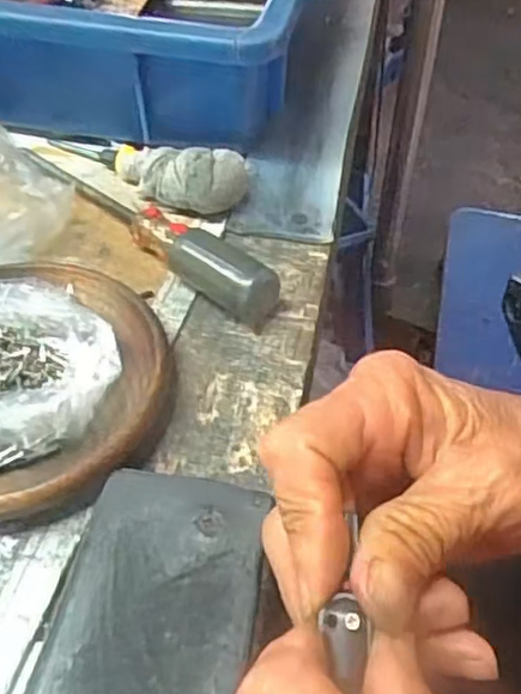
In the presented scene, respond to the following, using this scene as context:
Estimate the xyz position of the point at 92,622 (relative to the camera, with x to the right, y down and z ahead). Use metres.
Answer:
(-0.049, 0.081, 0.229)

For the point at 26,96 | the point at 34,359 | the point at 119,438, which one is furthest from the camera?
the point at 26,96

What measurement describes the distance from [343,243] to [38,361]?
0.781 metres

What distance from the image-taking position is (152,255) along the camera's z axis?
348 mm

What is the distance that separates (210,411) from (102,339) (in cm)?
5.0

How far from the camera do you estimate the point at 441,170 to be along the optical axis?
1430 mm

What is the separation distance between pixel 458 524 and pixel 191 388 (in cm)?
13.9

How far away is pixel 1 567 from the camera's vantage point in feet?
0.821

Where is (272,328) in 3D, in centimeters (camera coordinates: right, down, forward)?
(0.6, -0.9, 32.4)

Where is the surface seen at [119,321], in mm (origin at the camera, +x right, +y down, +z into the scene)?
(-57, -11, 308)

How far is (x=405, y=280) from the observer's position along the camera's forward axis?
50.79 inches

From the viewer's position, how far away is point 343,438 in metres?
0.190

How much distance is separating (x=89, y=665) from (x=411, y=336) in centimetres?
95.5

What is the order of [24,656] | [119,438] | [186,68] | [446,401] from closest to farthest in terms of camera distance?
[446,401] → [24,656] → [119,438] → [186,68]

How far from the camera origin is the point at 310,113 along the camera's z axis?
1.390ft

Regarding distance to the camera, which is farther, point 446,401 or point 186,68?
point 186,68

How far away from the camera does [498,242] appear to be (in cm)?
115.6

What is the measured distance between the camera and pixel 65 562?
0.251 metres

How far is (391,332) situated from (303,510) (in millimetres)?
953

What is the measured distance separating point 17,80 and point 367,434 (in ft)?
0.956

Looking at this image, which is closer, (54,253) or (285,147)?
(54,253)

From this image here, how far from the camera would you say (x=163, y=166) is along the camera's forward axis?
1.175 ft

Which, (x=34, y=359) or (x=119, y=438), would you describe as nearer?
(x=119, y=438)
